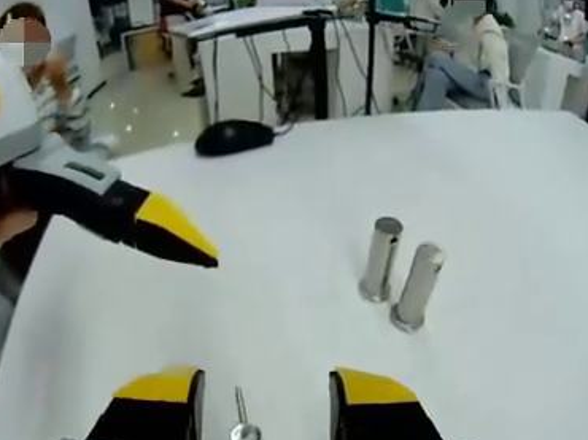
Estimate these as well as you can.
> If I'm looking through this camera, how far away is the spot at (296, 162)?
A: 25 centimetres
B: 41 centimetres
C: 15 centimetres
B
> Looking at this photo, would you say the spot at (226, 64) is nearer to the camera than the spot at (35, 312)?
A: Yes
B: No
B
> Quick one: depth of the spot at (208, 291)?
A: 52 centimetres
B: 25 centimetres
B
